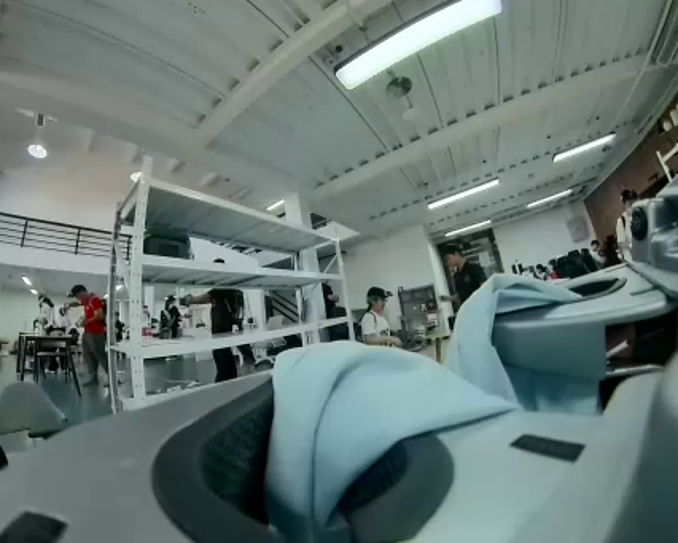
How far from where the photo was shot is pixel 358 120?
223.9 cm

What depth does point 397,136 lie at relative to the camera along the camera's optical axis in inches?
103.65

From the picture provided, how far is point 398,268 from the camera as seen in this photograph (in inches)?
236.18

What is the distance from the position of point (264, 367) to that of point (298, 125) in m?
3.69

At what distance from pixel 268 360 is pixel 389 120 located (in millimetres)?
4153

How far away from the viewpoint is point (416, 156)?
111.43 inches

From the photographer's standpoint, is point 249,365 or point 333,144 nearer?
point 333,144

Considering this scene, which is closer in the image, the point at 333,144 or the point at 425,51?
the point at 425,51

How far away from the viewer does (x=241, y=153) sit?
2.27 metres

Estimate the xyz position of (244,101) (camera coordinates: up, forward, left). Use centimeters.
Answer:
(130.4, 146.7, 68.1)

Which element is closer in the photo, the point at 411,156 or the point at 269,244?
the point at 269,244

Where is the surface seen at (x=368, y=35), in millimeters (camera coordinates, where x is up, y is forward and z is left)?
(1655, 1274, -292)

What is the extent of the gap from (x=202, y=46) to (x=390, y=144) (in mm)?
2313

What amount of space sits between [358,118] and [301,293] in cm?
204.8

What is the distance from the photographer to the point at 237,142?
83.86 inches

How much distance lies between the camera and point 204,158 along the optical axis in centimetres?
188.5

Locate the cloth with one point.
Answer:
[335, 427]

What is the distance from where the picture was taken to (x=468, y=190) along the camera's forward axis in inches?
148.53
